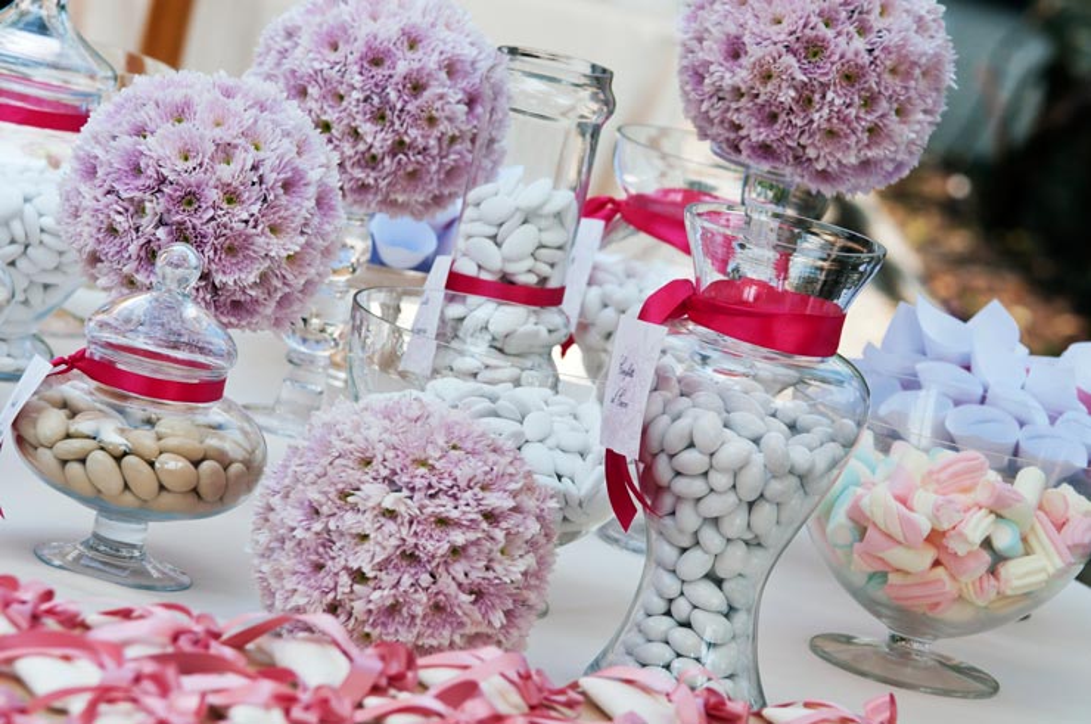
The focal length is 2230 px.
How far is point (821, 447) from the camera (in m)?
1.195
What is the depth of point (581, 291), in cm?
159.3
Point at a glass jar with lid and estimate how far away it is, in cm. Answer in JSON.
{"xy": [143, 426], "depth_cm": 119.7}
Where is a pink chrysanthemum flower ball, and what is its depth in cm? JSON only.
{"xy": [406, 528], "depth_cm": 113.3}
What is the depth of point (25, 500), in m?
1.321
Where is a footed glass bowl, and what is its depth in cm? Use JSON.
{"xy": [947, 538], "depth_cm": 135.2}
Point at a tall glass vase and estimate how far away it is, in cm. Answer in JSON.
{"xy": [739, 434], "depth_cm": 117.7}
